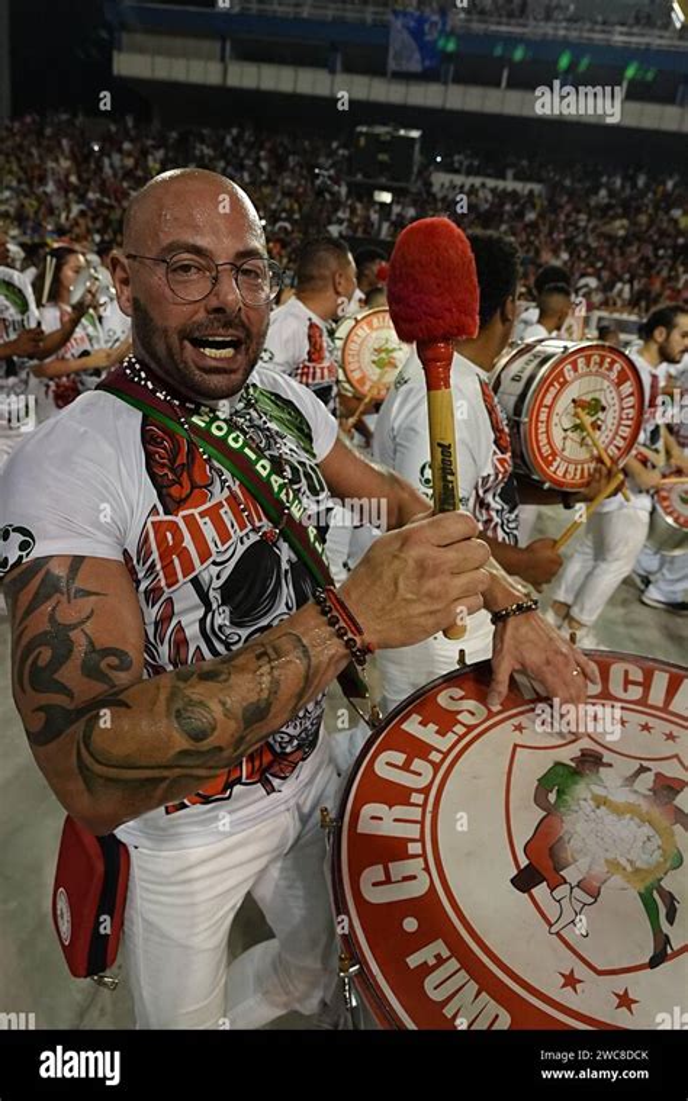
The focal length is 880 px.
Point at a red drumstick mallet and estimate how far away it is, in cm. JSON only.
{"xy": [434, 331], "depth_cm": 76.9}
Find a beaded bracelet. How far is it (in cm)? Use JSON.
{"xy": [343, 624], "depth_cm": 70.5}
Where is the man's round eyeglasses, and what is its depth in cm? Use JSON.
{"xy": [206, 277], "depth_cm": 81.8}
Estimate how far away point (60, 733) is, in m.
0.67
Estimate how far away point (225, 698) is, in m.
0.68
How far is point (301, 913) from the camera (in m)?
0.97
